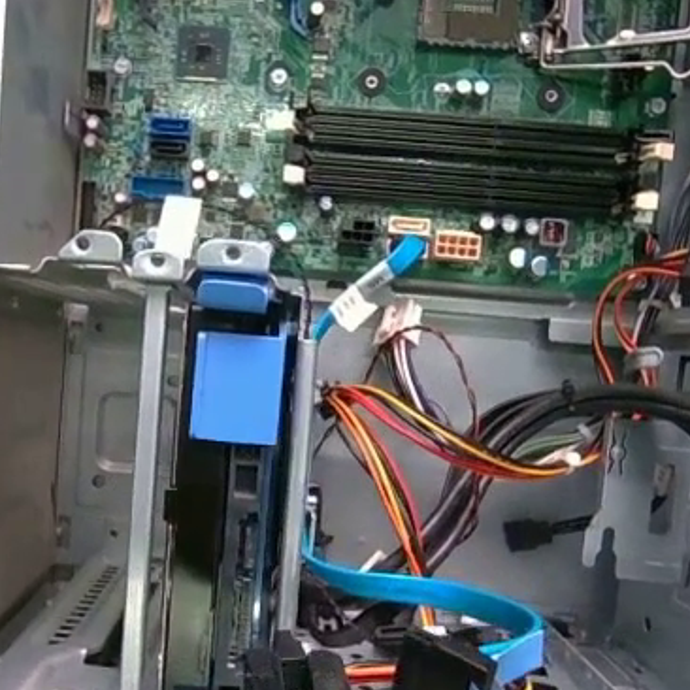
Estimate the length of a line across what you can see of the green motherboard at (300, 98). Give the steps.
Actual span ≈ 24.1 cm
Edge pixels: (87, 87), (668, 119)
Apparent span = √((668 - 87)² + (119 - 87)²) = 582 px
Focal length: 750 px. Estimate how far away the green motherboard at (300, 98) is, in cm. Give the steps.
Distance from the camera = focal length · actual span / apparent span = 750 · 24.1 / 582 = 31.1 cm
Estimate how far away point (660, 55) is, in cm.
29.5
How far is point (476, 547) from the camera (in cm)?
33.6
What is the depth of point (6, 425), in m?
0.256
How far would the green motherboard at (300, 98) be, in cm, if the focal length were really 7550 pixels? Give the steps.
Distance from the camera = focal length · actual span / apparent span = 7550 · 24.1 / 582 = 312.6 cm
